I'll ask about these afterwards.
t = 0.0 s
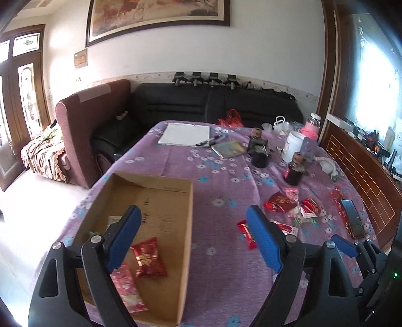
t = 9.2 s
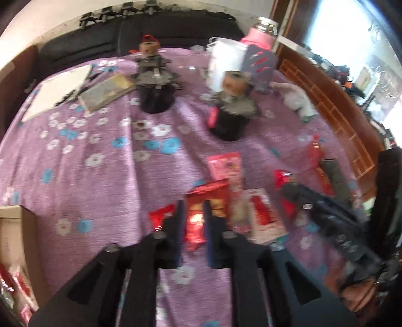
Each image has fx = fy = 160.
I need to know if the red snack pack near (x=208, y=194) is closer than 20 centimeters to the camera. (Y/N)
Y
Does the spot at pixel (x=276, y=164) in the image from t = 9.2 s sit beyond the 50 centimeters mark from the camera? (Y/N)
N
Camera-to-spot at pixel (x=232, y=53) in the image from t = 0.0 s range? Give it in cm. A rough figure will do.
128 centimeters
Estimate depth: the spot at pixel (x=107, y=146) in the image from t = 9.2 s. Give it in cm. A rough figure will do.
19 centimeters
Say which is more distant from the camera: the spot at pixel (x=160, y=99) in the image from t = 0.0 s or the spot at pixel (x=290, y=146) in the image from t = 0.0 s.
The spot at pixel (x=160, y=99) in the image from t = 0.0 s
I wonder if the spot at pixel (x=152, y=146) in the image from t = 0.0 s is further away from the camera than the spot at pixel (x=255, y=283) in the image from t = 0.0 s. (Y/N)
Y
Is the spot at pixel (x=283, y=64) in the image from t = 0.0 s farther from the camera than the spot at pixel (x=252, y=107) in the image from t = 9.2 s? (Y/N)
Y
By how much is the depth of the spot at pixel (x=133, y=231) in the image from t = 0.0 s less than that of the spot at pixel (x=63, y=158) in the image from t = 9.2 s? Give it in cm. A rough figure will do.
8 centimeters
